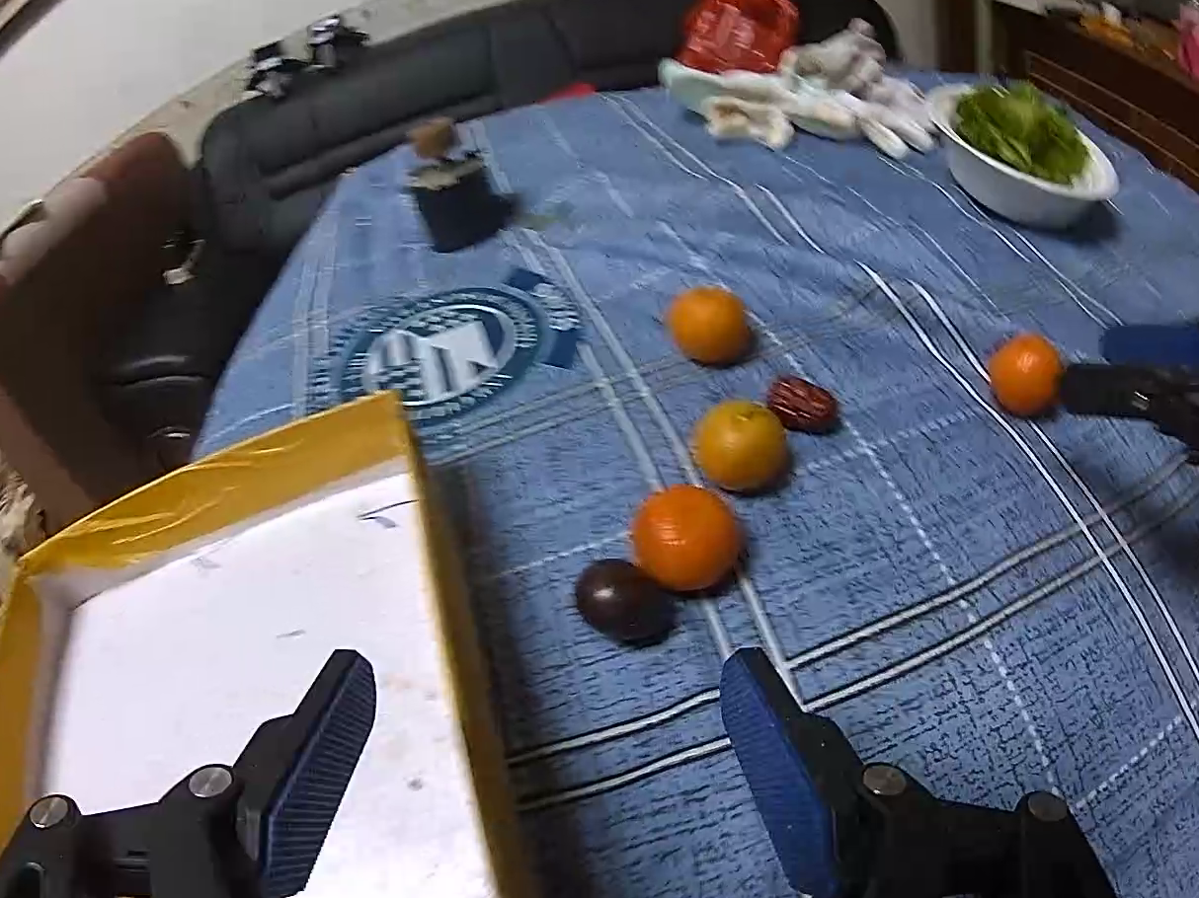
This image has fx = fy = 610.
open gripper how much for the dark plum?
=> 2.3 centimeters
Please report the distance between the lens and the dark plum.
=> 18.0 centimeters
